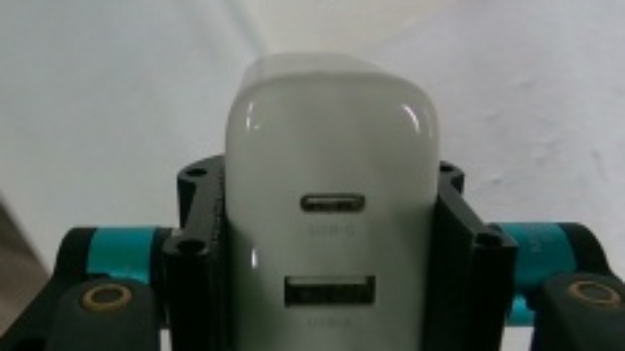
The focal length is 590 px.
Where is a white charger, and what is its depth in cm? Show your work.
Location: (333, 124)
Opposite edges: (229, 227), (430, 227)
Size in the image = 430 - 229 = 201 px
True size ≈ 3.2 cm
Distance from the camera = focal length · true size / size in the image = 590 · 3.2 / 201 = 9.4 cm
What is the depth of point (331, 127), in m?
0.089
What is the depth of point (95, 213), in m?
0.258
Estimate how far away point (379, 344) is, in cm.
9.8
